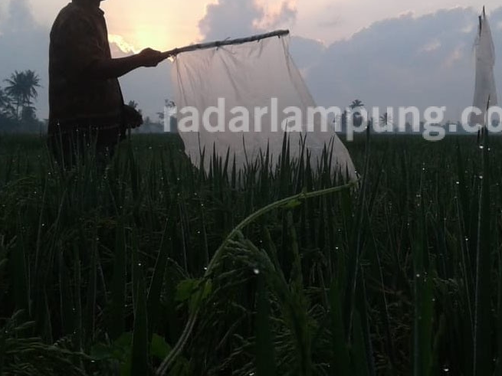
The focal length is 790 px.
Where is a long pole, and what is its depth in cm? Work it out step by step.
Position in the image: (226, 42)
Opposite edges: (164, 52), (289, 31)
Size in the image = sqrt((289 - 164)^2 + (52 - 31)^2) = 127 px
Actual size: about 57.0 cm
Depth = focal length * actual size / size in the image = 790 * 57.0 / 127 = 354.6 cm
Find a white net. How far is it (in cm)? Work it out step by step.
Position in the image: (252, 106)
Opposite edges: (172, 74), (350, 157)
Size in the image = sqrt((350 - 172)^2 + (157 - 74)^2) = 196 px
Actual size: about 89.6 cm
Depth = focal length * actual size / size in the image = 790 * 89.6 / 196 = 361.1 cm
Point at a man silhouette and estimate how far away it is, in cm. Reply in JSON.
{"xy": [89, 68], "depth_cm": 325.9}
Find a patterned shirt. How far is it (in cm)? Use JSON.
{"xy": [81, 68], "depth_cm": 326.5}
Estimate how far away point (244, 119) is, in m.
3.55
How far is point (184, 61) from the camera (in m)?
3.65
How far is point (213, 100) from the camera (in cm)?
361.0
